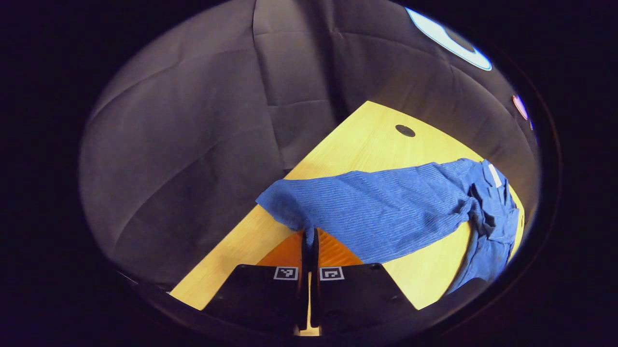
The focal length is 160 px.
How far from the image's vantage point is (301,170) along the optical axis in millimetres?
223

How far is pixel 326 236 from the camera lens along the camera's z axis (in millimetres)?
119

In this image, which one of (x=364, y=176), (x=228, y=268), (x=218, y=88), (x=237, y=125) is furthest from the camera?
(x=237, y=125)

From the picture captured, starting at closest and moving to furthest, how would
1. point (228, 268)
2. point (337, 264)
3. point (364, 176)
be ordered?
point (337, 264) < point (228, 268) < point (364, 176)

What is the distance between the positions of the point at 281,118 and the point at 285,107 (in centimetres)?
4.6

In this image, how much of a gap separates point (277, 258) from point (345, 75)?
474 mm

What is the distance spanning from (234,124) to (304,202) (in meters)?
0.37

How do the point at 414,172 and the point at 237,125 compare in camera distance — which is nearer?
the point at 414,172

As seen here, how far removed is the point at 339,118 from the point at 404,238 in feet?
1.50

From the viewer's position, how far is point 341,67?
316mm

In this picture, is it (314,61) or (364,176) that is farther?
(314,61)

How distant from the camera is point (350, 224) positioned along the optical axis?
0.518 ft

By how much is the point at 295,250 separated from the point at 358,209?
3.98 inches

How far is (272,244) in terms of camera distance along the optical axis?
0.15 metres

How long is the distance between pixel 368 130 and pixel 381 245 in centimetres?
25.4

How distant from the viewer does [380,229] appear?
0.499ft

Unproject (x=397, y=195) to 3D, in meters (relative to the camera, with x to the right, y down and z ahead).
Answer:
(0.118, 0.028, 0.180)

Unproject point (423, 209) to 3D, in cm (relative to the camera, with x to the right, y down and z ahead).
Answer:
(15.3, 4.9, 15.9)

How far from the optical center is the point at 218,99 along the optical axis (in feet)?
1.04

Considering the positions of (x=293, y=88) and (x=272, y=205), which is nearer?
(x=272, y=205)

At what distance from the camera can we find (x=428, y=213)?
15.2 centimetres

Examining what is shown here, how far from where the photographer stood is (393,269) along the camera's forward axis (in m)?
0.12

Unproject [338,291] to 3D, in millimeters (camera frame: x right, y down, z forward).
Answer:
(14, 58, 50)
